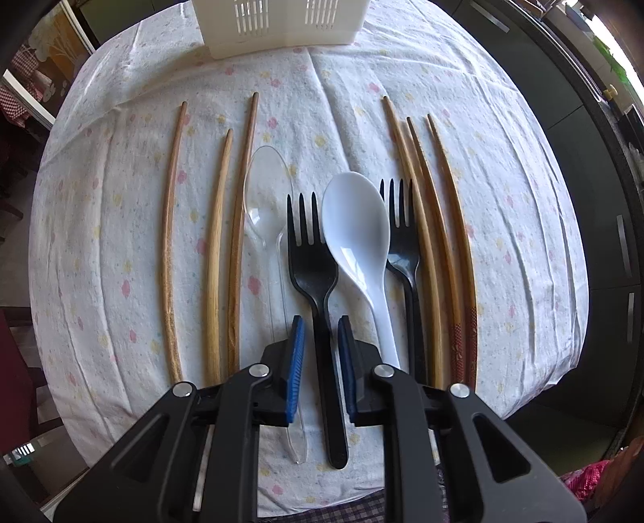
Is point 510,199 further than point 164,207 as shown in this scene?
Yes

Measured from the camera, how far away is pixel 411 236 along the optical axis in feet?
0.452

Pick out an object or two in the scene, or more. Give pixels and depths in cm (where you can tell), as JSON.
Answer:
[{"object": "white spoon", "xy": [358, 229], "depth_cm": 12.9}, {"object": "clear plastic spoon", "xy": [264, 193]}, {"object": "black fork", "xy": [312, 257], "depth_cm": 13.1}]

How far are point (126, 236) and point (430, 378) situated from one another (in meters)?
0.212

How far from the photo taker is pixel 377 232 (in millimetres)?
130

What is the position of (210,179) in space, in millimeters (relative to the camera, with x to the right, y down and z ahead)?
(-66, -51, 133)

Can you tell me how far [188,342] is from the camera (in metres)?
0.121

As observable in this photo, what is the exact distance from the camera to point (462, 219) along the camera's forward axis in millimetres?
144

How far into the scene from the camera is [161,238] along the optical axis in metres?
0.126

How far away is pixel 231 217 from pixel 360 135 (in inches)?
3.80

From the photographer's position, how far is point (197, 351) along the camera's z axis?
12.1 cm

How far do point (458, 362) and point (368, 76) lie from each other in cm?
22.0

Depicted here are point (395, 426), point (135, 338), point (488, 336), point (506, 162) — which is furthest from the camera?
point (506, 162)

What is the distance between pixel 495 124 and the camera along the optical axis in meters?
0.166

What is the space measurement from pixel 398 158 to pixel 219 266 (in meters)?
0.129

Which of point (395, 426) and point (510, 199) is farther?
point (510, 199)

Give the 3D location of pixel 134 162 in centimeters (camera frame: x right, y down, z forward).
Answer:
(-13.2, -7.2, 12.9)

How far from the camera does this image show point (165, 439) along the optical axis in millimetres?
44
